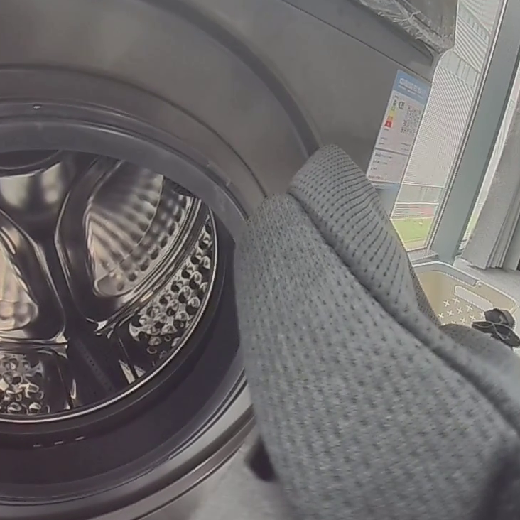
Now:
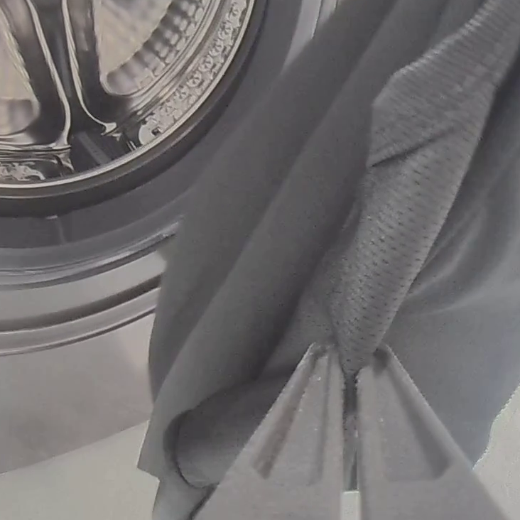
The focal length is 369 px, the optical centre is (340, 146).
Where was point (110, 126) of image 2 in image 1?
[102, 324]
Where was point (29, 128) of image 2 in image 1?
[30, 325]
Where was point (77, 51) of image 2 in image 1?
[71, 268]
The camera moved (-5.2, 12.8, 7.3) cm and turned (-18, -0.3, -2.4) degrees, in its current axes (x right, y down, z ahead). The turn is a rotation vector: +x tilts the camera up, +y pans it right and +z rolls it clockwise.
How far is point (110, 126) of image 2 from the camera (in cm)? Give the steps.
Match in image 1: (102, 324)
Lens distortion: too large to triangulate
Depth by eye ≈ 46.9 cm
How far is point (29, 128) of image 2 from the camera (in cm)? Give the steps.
Match in image 1: (30, 325)
Lens distortion: too large to triangulate
Depth by eye ≈ 38.6 cm
